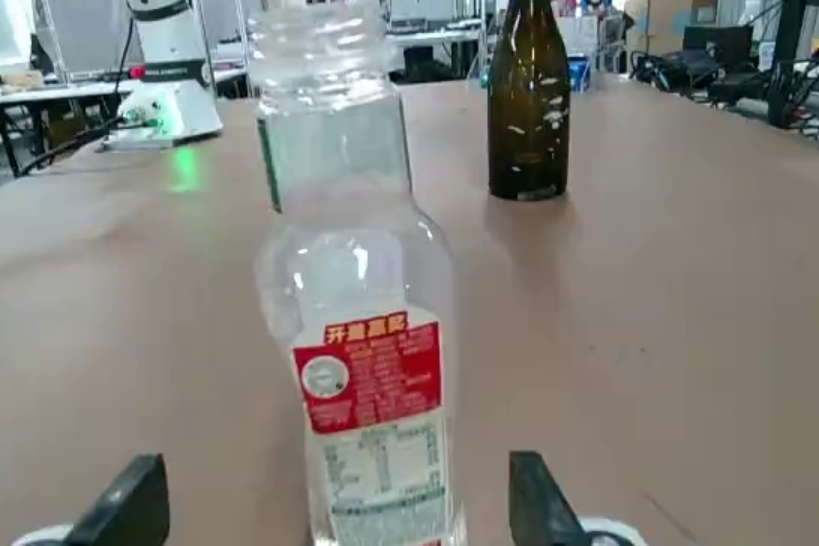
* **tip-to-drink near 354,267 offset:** Right by 0.1 inches, up by 2.0 inches and forward by 0.2 inches
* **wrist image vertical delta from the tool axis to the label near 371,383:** Up by 0.7 inches
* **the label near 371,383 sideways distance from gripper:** Right by 0.3 inches
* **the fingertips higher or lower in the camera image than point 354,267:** Lower
